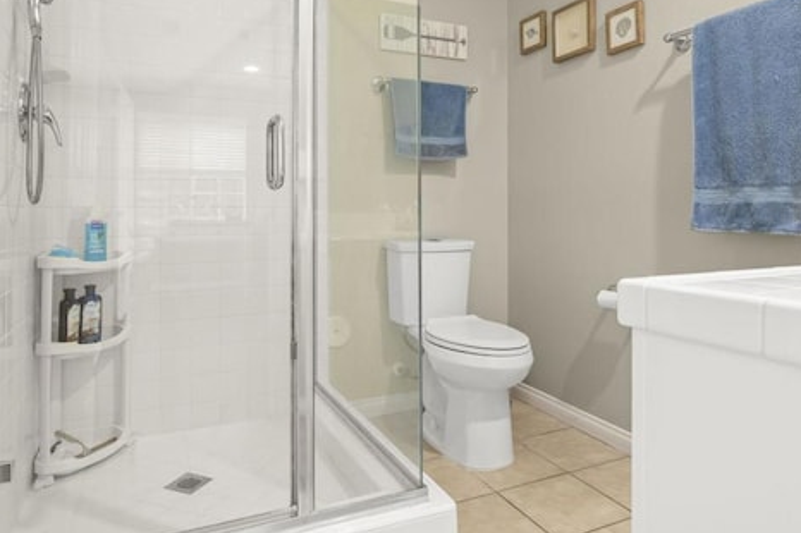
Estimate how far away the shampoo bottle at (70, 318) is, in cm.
180.7
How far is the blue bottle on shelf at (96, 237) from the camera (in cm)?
189.6
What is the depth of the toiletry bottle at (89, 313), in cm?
186.0
